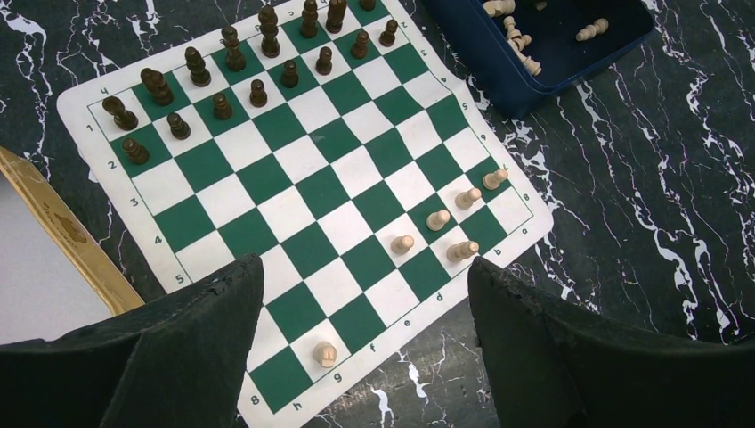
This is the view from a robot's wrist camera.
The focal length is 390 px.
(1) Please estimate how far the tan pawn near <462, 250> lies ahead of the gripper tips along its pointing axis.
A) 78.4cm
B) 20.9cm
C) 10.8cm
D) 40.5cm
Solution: C)
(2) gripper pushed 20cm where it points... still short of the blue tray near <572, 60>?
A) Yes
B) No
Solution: A)
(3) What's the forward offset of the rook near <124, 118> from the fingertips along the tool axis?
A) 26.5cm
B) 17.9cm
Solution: B)
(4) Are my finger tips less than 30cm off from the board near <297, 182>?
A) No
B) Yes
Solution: B)
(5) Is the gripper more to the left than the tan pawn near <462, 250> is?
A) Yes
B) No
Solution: A)
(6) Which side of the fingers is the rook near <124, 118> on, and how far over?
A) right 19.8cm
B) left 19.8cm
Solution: B)
